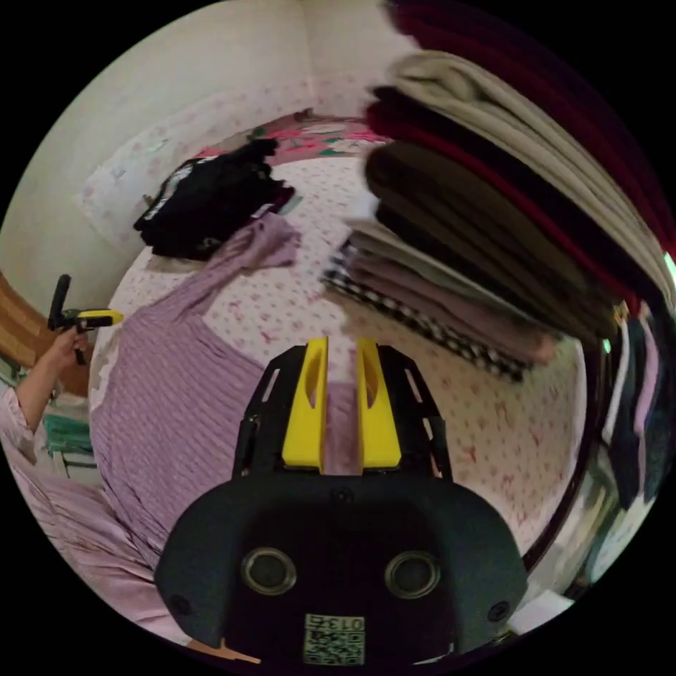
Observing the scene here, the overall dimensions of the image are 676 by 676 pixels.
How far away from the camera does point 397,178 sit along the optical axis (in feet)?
0.37

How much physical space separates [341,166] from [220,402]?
0.72 m

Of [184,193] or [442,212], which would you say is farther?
[184,193]

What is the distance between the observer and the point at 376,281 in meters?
0.25

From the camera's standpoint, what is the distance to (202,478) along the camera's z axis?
0.21 metres

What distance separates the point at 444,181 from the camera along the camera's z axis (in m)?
0.10

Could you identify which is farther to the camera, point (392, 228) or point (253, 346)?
point (253, 346)

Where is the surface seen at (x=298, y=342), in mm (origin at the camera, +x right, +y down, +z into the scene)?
(-57, 7, 285)

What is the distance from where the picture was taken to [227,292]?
0.34 meters

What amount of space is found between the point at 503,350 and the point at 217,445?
40.8 centimetres

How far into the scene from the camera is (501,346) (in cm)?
20.6

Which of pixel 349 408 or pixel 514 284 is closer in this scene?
pixel 514 284

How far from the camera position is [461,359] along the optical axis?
257mm

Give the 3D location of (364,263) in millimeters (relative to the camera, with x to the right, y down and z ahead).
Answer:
(32, -89, 227)

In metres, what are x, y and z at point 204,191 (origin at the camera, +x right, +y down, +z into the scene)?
(-0.236, -0.257, 0.252)

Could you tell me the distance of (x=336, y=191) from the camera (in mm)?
445

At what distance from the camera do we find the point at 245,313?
313 mm

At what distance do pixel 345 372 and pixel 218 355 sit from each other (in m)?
0.20

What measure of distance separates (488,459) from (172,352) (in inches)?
20.86

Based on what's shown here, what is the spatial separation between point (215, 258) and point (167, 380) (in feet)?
0.79

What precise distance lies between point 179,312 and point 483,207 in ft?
1.49

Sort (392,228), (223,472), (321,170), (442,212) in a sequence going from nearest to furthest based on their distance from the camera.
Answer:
(442,212), (392,228), (223,472), (321,170)

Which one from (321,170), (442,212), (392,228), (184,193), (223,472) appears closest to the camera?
(442,212)
